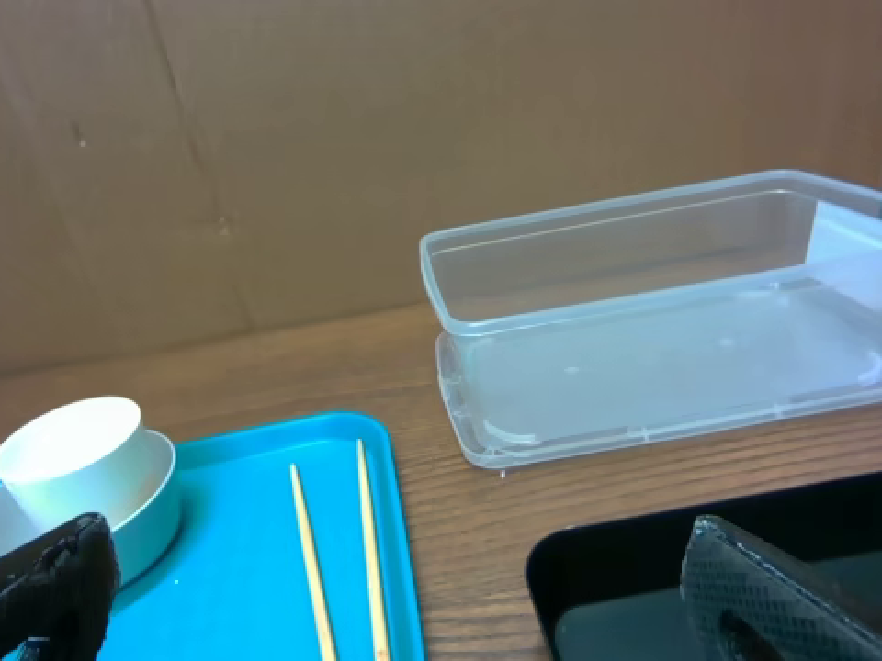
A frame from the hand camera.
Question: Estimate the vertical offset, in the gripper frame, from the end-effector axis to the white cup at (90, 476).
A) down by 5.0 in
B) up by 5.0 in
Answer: A

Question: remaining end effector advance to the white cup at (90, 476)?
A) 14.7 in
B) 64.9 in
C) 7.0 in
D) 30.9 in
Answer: C

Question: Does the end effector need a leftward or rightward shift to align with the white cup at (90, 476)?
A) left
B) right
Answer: A

